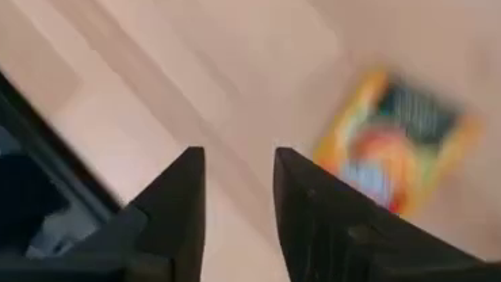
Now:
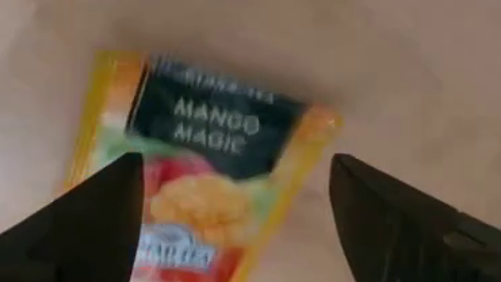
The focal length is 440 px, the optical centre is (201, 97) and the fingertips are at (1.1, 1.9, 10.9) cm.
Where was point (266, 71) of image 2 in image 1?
[449, 90]
